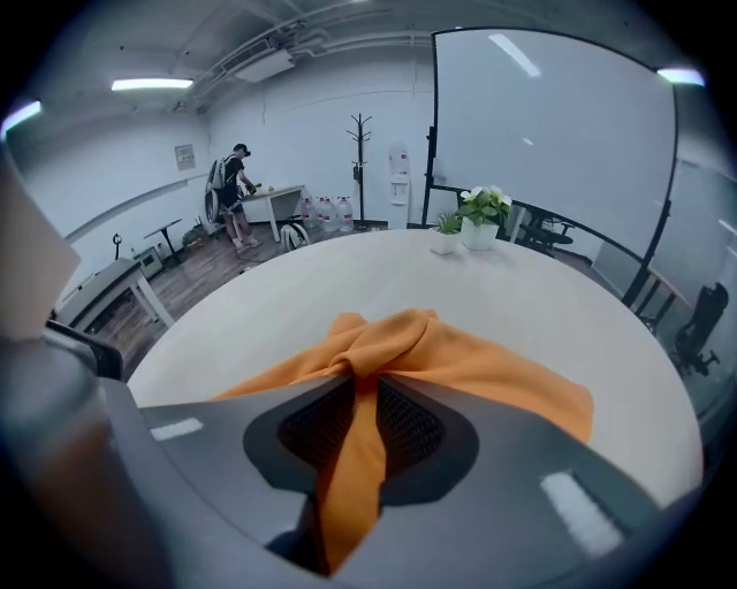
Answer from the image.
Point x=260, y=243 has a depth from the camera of 251 centimeters.
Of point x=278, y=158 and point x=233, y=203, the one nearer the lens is point x=233, y=203.
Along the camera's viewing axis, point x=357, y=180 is 240 centimeters out.
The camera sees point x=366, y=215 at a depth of 274 centimeters.
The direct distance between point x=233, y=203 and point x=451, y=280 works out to 294 centimeters.
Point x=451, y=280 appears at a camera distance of 27 centimeters.
